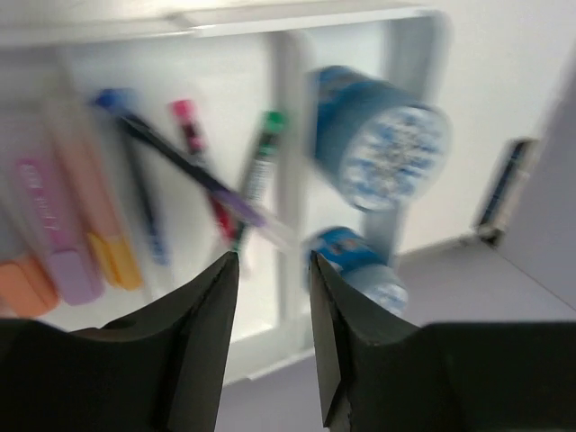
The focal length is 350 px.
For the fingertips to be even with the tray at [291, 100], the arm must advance 9.9 centimetres.
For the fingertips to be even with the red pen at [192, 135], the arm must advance 8.1 centimetres.
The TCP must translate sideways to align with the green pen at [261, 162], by 1.2 centimetres left.
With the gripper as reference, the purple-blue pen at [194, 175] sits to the left.
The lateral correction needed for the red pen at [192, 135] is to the left.
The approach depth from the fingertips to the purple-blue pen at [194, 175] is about 6.8 centimetres.
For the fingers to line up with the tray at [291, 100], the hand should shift 0.7 centimetres right.
